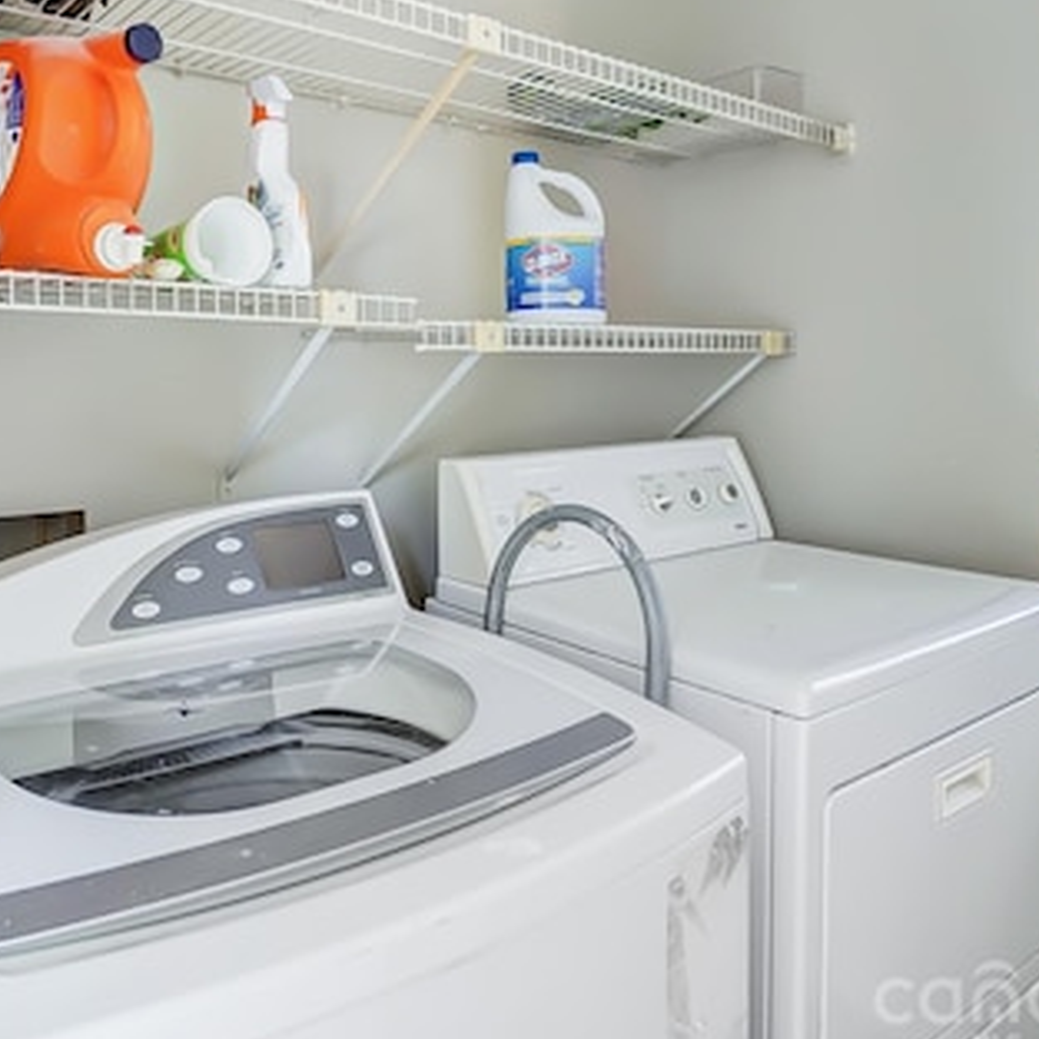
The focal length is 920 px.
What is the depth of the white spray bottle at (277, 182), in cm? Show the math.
Edge pixels: (263, 76), (293, 289)
Actual span ≈ 34.1 cm
Span in the image = √((293 - 263)² + (289 - 76)²) = 215 px
Distance from the camera = focal length · actual span / span in the image = 920 · 34.1 / 215 = 145.9 cm
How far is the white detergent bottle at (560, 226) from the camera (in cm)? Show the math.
Edge pixels: (533, 151), (532, 321)
Actual span ≈ 34.1 cm
Span in the image = √((533 - 532)² + (321 - 151)²) = 170 px
Distance from the camera = focal length · actual span / span in the image = 920 · 34.1 / 170 = 184.5 cm
